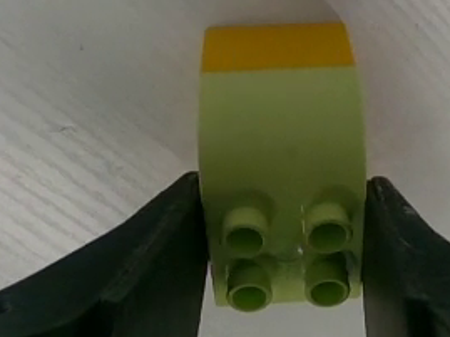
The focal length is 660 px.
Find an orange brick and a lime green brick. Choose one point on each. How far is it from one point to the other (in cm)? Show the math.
Orange brick: at (276, 47), depth ≈ 13.5 cm
Lime green brick: at (280, 155), depth ≈ 12.4 cm
Gap across the image ≈ 2.1 cm
Depth gap = 13.5 − 12.4 = 1.1 cm
Distance = √(gap across the image² + depth gap²) = √(2.1² + 1.1²) = 2.4 cm
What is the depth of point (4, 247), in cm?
17.4
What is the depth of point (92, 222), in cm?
17.1
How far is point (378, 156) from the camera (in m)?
0.17
